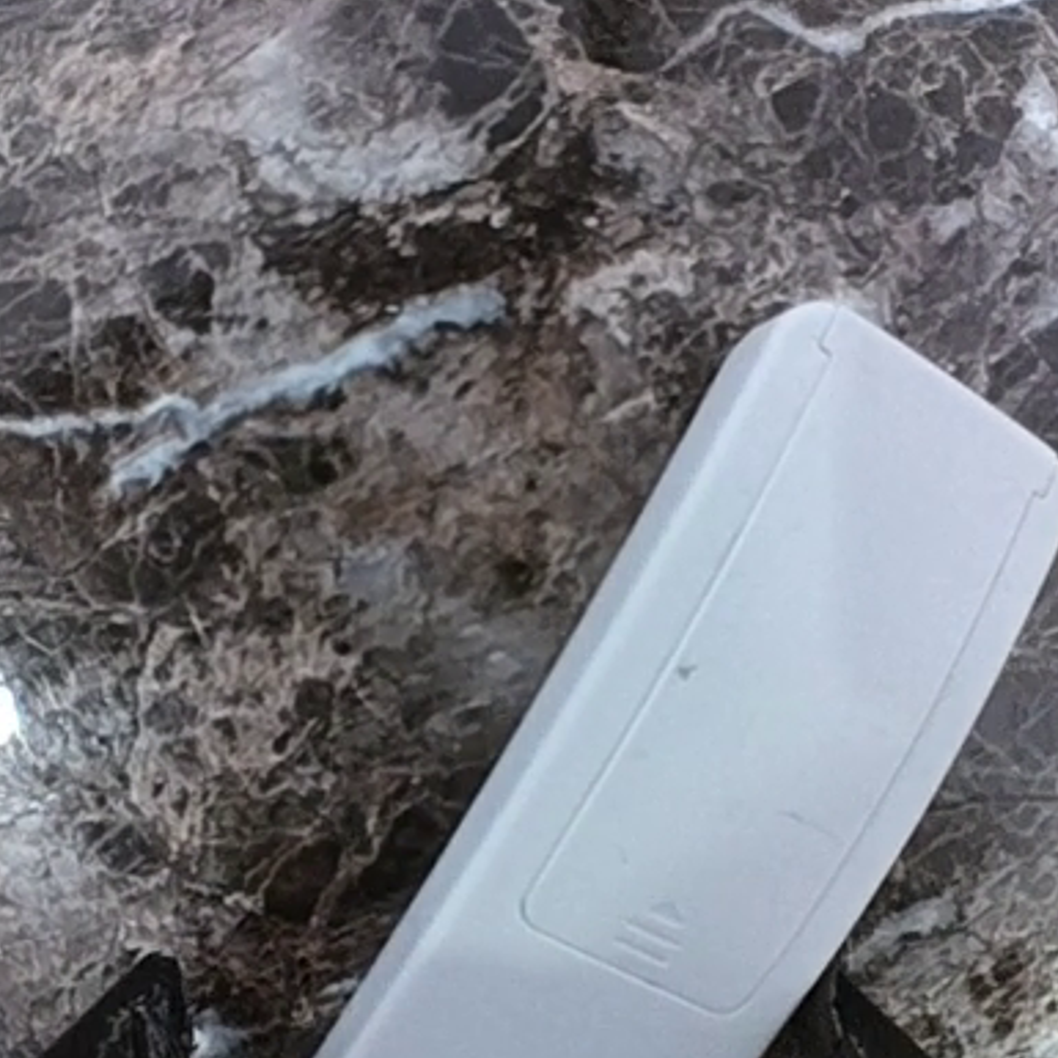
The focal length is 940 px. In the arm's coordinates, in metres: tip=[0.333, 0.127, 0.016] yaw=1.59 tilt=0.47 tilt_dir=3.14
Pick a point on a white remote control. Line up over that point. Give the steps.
White remote control: at (721, 773)
Spot straight below the gripper: (477, 1004)
Error right in the image ≈ 0.021 m
Error up in the image ≈ 0.031 m
Image right, in the arm's axes = (cos(yaw), sin(yaw)) = (cos(1.59), sin(1.59)) = (-0.019, 1.000)
Image up, in the arm's axes = (-sin(yaw), cos(yaw)) = (-1.000, -0.019)
Move = error right * image right + error up * image up = 0.021 * (-0.019, 1.000) + 0.031 * (-1.000, -0.019) = (-0.031, 0.020) m
New position = tip + move = (0.333, 0.127) + (-0.031, 0.020) = (0.302, 0.147) m
Distance to move = sqrt((-0.031)^2 + 0.020^2) = 0.037 m
Lined up before moving (within 0.02 m)? 0.037 >= 0.02, so no
